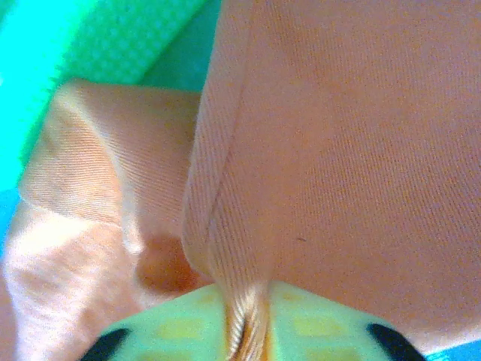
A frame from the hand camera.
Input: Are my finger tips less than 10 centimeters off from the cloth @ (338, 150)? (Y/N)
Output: Y.
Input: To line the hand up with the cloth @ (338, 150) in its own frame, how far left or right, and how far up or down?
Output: 4.3 centimeters to the right, 2.8 centimeters up.
